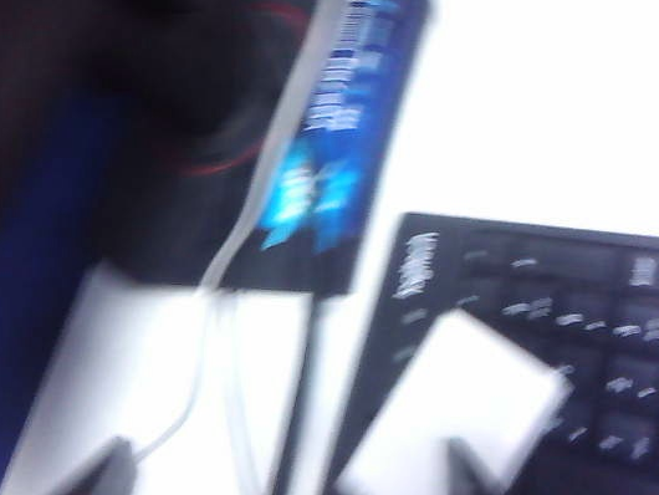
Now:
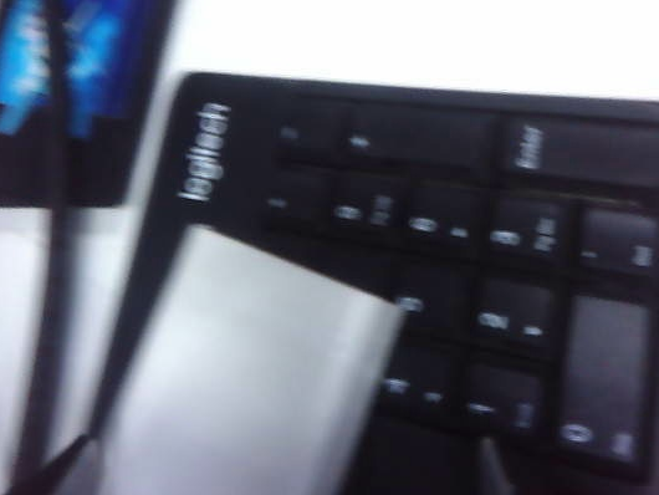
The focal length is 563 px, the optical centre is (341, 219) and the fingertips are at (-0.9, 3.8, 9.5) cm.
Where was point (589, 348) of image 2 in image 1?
out of view
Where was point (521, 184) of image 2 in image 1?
[638, 295]
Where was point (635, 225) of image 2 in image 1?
out of view
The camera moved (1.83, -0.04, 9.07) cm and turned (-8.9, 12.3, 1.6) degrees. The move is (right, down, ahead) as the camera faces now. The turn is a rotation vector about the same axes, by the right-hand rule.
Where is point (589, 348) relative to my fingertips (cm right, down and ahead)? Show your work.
Match in image 1: out of view, so can't triangulate
Depth by eye ≈ 11.9 cm
Right of the camera = (x − centre x) × depth ÷ focal length = (589 − 341) × 11.9 ÷ 563 = 5.2 cm
Down from the camera = (y − centre y) × depth ÷ focal length = (348 − 219) × 11.9 ÷ 563 = 2.7 cm
Offset = (right, down, depth) − fingertips = (5.2, 2.7, 11.9) − (-0.9, 3.8, 9.5) = (6.1, -1.1, 2.4) cm
Would the fingertips close on that exact spot? no
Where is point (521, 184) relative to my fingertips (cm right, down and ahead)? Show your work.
Match in image 1: (638, 295)
Lens distortion: small, but there's too little parallax to triangulate reliably
Depth by eye ≈ 13.0 cm
Right of the camera = (x − centre x) × depth ÷ focal length = (521 − 341) × 13.0 ÷ 563 = 4.2 cm
Down from the camera = (y − centre y) × depth ÷ focal length = (184 − 219) × 13.0 ÷ 563 = -0.8 cm
Offset = (right, down, depth) − fingertips = (4.2, -0.8, 13.0) − (-0.9, 3.8, 9.5) = (5.1, -4.6, 3.5) cm
Would the fingertips close on that exact spot? no
